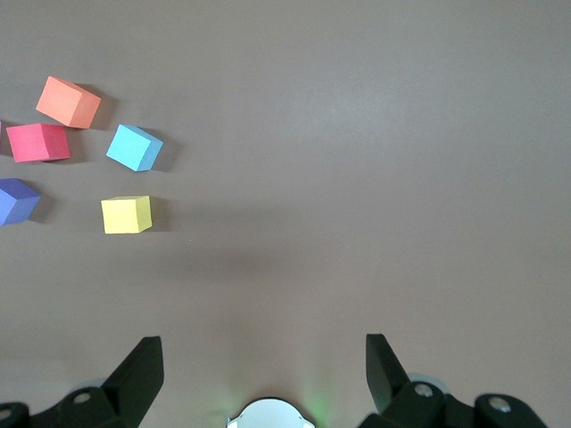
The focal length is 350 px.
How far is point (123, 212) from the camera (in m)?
0.602
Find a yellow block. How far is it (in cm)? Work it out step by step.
Location: (126, 213)
Edge pixels: (125, 196), (128, 232)
Apparent size = √((128 − 125)² + (232 − 196)²) = 36 px
Actual size ≈ 6.4 cm
Distance = focal length × actual size ÷ apparent size = 350 × 6.4 ÷ 36 = 62.2 cm
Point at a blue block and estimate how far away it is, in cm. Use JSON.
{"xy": [134, 147], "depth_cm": 58.1}
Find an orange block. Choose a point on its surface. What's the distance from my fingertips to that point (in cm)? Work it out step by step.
Where the fingertips would meet: pixel (264, 341), depth ≈ 16.4 cm
Orange block: pixel (70, 104), depth ≈ 57.3 cm
Ahead = object depth − fingertip depth = 57.3 − 16.4 = 40.9 cm
Right of the fingertips ≈ -35.4 cm
Down from the fingertips ≈ -24.5 cm
Straight-line distance = √(ahead² + right² + down²) = √(40.9² + (-35.4)² + (-24.5)²) = 59.4 cm
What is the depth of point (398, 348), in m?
0.706
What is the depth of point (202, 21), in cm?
60.2
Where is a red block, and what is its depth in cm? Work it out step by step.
Location: (37, 142)
Edge pixels: (36, 124), (40, 160)
Apparent size = √((40 − 36)² + (160 − 124)²) = 36 px
Actual size ≈ 6.0 cm
Distance = focal length × actual size ÷ apparent size = 350 × 6.0 ÷ 36 = 58.3 cm
